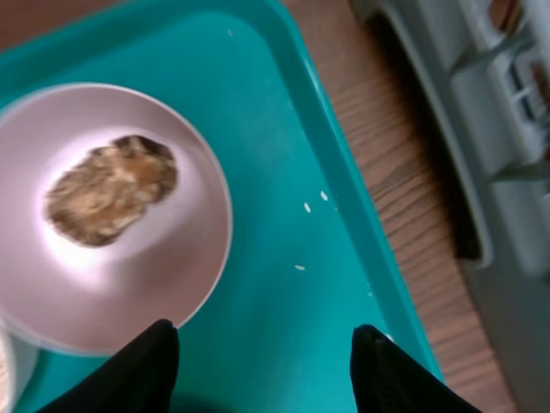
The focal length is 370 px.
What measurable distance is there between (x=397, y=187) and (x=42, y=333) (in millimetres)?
200

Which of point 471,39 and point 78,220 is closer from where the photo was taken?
point 471,39

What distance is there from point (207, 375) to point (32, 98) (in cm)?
17.2

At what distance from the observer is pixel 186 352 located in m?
0.217

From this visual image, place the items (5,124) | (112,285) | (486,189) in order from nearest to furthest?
(5,124) < (486,189) < (112,285)

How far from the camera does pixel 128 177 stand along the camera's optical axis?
0.185m

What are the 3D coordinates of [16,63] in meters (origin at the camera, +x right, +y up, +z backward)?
(-0.134, 0.074, -0.187)

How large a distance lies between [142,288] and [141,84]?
4.42 inches

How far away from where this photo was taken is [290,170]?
0.705 feet

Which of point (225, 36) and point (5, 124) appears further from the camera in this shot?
point (225, 36)

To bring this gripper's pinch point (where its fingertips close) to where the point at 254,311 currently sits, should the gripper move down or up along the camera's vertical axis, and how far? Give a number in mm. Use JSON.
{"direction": "down", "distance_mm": 28}

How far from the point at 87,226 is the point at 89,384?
0.137 meters

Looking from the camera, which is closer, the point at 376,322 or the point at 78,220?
the point at 78,220

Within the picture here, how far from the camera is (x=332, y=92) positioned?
0.713 feet

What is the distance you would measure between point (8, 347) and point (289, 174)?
0.161 meters

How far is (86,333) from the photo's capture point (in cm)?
17.3

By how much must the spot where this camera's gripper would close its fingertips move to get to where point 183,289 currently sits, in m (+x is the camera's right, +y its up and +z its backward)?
(-0.043, -0.008, -0.093)

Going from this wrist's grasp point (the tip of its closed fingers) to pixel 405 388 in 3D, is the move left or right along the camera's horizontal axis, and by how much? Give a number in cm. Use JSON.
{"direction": "right", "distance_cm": 2.5}

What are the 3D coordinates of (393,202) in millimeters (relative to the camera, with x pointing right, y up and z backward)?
(71, 2, -226)

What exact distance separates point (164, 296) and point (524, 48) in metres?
0.190

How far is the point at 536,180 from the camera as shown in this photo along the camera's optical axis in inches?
6.04

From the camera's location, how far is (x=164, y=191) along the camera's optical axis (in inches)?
7.48

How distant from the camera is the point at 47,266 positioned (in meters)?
0.189

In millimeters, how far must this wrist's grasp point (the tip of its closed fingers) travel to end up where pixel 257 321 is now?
129

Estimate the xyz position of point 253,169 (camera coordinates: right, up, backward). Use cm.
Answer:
(-1.2, 2.1, -21.3)

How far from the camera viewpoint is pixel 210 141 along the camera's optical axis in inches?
8.25

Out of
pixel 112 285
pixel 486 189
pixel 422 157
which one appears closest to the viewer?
pixel 486 189
